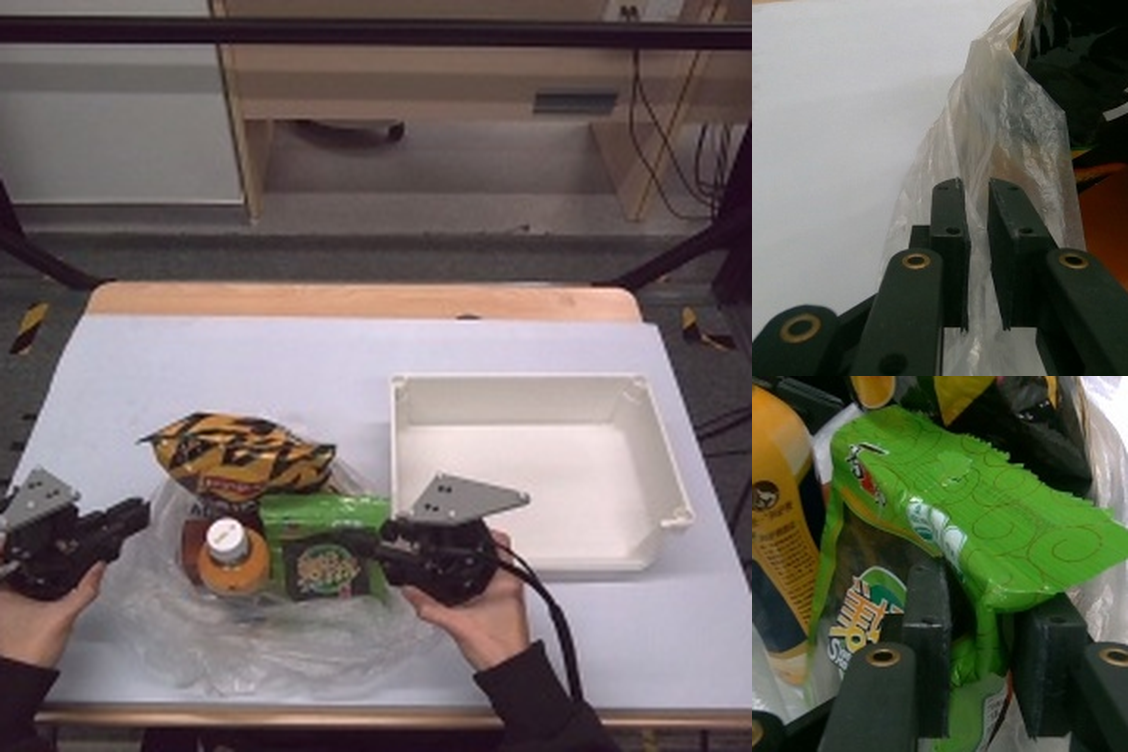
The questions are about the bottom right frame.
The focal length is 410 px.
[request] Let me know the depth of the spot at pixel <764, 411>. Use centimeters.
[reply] Maybe 13.5 centimeters.
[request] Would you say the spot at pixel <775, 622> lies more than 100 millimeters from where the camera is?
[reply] yes
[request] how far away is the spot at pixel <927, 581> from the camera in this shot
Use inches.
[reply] Somewhere near 3.5 inches.
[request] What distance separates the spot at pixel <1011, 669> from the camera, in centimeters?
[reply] 8.9 centimeters, roughly.
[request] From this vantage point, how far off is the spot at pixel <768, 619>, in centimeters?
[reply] I'd estimate 17.6 centimeters.
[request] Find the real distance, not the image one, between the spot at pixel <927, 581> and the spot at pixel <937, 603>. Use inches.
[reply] Roughly 0.4 inches in a straight line.
